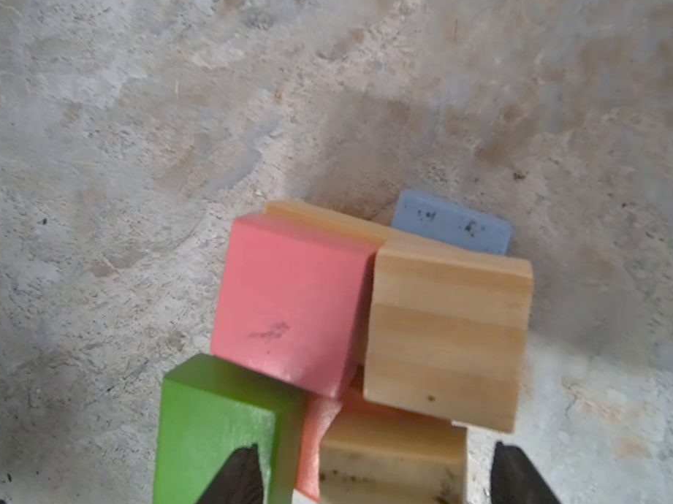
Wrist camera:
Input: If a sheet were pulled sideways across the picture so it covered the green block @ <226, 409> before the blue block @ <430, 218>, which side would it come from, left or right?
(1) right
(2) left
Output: (2)
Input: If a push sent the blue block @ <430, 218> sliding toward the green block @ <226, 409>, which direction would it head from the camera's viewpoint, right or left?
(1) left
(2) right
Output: (1)
